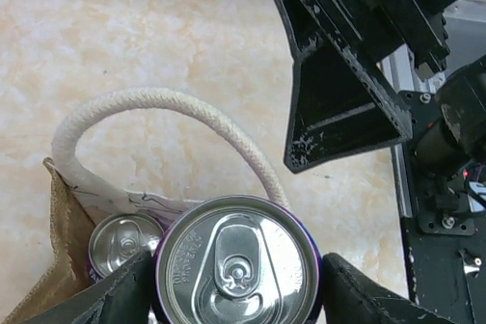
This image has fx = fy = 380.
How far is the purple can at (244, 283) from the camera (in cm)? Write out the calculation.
True span ≈ 5.5 cm
Edge pixels: (157, 279), (318, 288)
Apparent span = √((318 − 157)² + (288 − 279)²) = 161 px
Depth = focal length × true span / apparent span = 380 × 5.5 / 161 = 13.0 cm
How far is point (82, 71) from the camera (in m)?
0.449
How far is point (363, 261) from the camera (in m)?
0.411
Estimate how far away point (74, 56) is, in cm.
45.5
